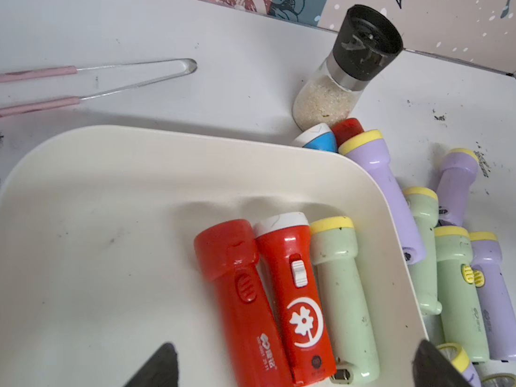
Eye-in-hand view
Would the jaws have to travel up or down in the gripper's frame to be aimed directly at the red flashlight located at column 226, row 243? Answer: Shift down.
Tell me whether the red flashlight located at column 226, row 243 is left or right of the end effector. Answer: Left, that's it.
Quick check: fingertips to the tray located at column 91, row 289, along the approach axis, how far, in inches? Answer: Something like 3.8 in.
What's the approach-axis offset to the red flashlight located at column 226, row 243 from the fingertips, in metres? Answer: Approximately 0.116 m.
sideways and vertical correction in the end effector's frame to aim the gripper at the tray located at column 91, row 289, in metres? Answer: Shift 0.138 m to the left and 0.074 m down.
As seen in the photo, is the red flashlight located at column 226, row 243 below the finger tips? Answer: No.
